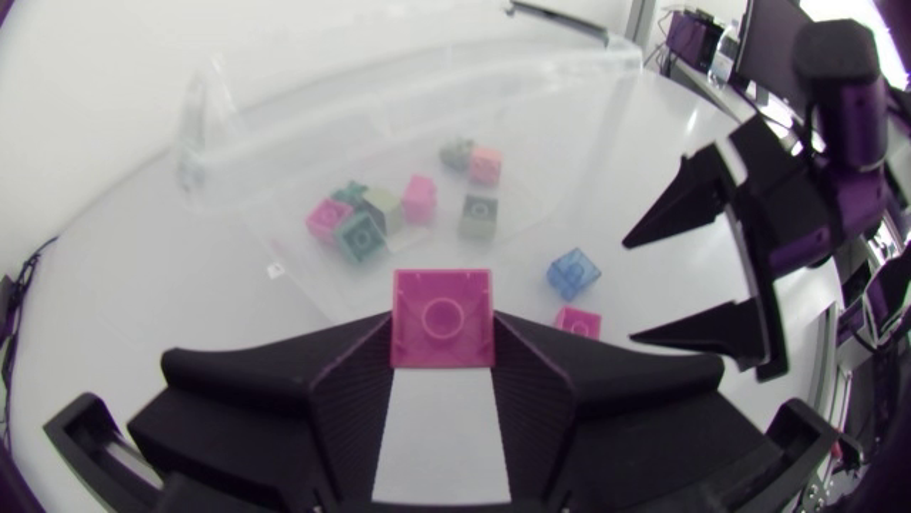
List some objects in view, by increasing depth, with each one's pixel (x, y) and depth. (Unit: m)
- teal toy block: [456, 154], 0.147 m
- blue translucent toy block: [571, 272], 0.236 m

